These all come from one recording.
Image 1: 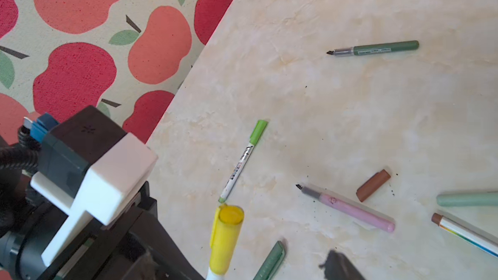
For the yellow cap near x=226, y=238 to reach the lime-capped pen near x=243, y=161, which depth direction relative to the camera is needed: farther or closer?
farther

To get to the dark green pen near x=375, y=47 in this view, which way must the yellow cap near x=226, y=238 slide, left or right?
right

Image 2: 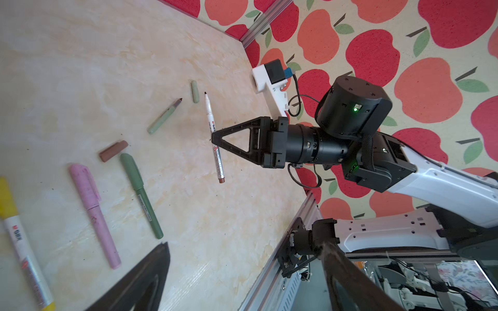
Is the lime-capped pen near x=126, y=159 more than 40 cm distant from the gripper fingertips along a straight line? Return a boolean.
false

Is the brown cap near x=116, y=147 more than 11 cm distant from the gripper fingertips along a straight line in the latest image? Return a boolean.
true

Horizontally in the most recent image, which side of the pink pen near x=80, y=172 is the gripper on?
right

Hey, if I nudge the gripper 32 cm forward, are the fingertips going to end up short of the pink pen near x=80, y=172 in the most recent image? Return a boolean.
false

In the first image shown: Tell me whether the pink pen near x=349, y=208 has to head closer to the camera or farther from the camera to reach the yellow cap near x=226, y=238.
closer

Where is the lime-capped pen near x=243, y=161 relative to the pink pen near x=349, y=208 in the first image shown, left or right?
left

